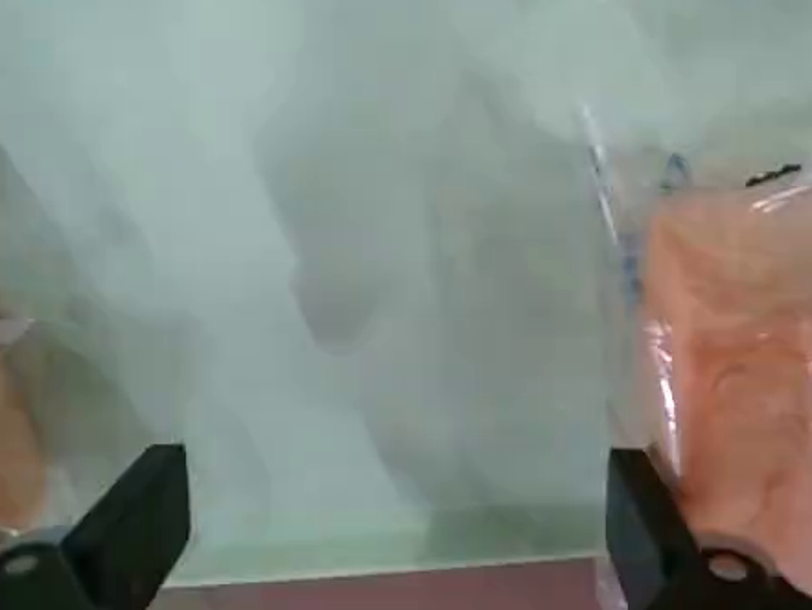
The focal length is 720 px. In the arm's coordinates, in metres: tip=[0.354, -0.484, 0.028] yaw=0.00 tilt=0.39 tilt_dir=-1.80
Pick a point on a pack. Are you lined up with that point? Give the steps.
Pack: pixel (805, 325)
Spot straight below the gripper: (418, 374)
Offset right in the image ≈ 0.079 m
Offset up in the image ≈ 0.036 m
Image right, in the arm's axes = (cos(yaw), sin(yaw)) = (cos(0.00), sin(0.00)) = (1.000, 0.000)
Image up, in the arm's axes = (-sin(yaw), cos(yaw)) = (0.000, 1.000)
Move = offset right × image right + offset up × image up = 0.079 × (1.000, 0.000) + 0.036 × (0.000, 1.000) = (0.079, 0.036) m
Target = tip + move = (0.354, -0.484) + (0.079, 0.036) = (0.433, -0.448) m
Distance to move = √(0.079² + 0.036²) = 0.087 m
Lined up (within 0.02 m)? 0.087 ≥ 0.02, so no
